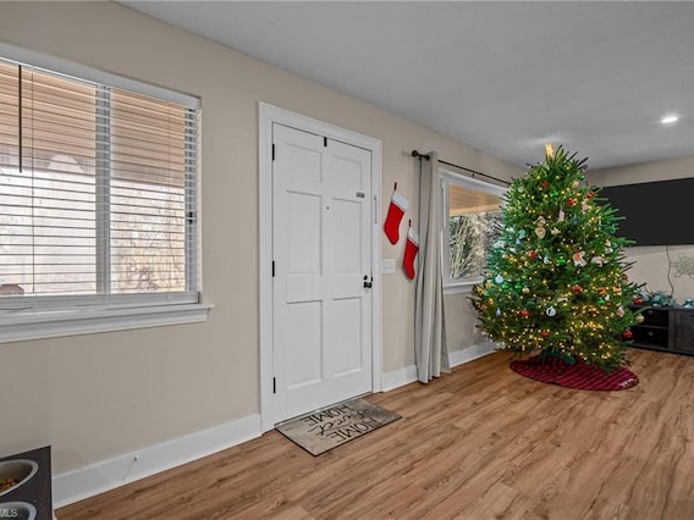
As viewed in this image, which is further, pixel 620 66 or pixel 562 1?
pixel 620 66

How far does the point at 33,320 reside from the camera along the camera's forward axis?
1708mm

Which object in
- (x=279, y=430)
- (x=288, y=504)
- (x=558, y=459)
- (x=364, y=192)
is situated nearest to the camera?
(x=288, y=504)

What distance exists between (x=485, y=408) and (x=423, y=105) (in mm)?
2549

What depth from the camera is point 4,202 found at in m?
1.71

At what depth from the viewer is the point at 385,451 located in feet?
7.37

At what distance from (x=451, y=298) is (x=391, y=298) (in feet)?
3.31

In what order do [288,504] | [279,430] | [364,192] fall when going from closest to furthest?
[288,504] → [279,430] → [364,192]

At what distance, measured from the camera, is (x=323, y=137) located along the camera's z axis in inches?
112

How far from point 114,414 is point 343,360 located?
160cm

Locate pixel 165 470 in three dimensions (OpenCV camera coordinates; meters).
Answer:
(-1.00, 1.17, 2.07)

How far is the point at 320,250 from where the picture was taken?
2874mm

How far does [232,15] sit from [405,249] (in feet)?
7.37

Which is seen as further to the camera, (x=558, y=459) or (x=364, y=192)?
(x=364, y=192)

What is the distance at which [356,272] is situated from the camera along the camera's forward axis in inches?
122

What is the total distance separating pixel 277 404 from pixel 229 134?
6.02 ft

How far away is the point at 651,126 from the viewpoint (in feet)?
11.5

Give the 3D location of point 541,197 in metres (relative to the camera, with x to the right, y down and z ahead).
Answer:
(1.92, -0.62, 3.58)

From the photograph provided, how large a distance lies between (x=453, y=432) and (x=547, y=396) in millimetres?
1172

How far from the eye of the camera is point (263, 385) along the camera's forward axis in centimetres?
249

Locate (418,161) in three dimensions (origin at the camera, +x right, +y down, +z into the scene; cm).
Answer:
(70, -96, 359)

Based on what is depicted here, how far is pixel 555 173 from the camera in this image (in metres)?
3.53

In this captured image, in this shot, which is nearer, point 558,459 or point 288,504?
point 288,504
